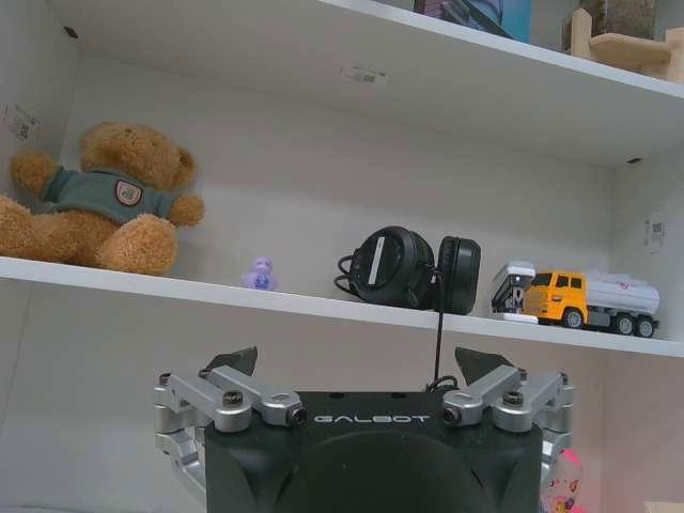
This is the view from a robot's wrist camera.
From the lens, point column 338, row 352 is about 26.2 inches away.
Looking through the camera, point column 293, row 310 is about 16.7 inches away.
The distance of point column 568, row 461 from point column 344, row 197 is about 21.3 inches.
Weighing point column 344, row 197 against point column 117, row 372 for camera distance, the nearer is point column 117, row 372.
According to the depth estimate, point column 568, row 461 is 25.2 inches from the camera.
